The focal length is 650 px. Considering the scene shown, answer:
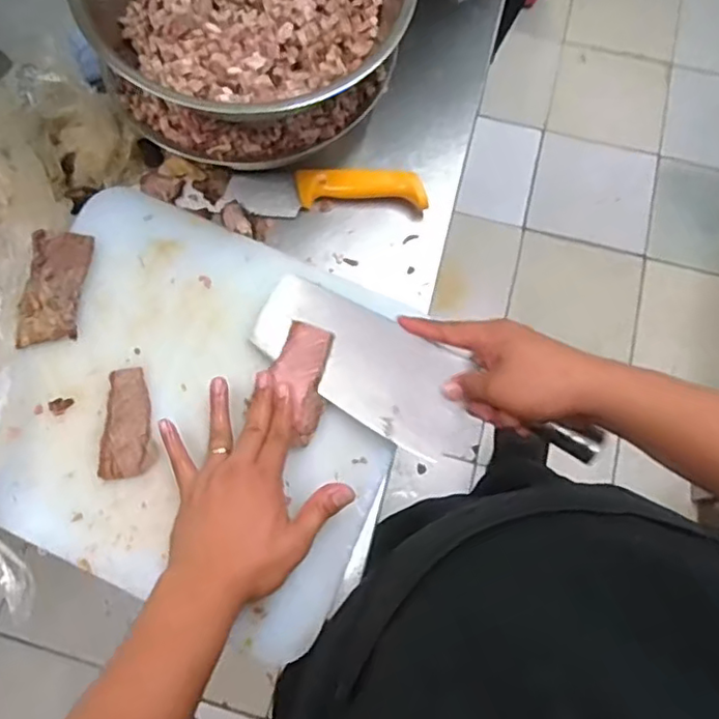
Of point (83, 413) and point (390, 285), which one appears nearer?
point (83, 413)

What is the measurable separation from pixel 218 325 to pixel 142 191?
17.6cm

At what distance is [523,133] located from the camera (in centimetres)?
174.3

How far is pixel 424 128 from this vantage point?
73.6 centimetres

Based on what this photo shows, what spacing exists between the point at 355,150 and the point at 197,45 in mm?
220

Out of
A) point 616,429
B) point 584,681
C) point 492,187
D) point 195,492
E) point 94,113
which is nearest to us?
point 584,681

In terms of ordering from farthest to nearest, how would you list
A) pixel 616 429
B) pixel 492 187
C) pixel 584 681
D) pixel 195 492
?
1. pixel 492 187
2. pixel 195 492
3. pixel 616 429
4. pixel 584 681

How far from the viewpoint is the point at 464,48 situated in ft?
2.530

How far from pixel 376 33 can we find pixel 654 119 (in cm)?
143.4

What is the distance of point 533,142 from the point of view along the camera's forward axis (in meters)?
1.735

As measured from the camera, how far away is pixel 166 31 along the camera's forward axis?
1.866ft

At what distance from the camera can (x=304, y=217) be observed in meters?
0.688

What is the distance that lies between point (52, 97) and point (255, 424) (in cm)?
37.2

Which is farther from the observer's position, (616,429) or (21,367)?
(21,367)

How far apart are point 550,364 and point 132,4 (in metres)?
0.505

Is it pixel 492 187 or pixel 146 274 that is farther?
pixel 492 187

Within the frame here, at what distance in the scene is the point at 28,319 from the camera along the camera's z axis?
0.608 meters

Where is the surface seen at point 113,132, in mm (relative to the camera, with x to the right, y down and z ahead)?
(-253, -234, 645)

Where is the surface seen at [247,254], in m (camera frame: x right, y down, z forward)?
(-0.116, -0.108, 0.655)

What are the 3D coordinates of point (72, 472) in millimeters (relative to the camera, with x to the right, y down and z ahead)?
(-262, 103, 586)

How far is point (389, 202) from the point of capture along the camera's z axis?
69.7 cm

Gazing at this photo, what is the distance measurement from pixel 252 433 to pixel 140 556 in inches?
5.66

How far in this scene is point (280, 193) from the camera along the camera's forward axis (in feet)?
2.250
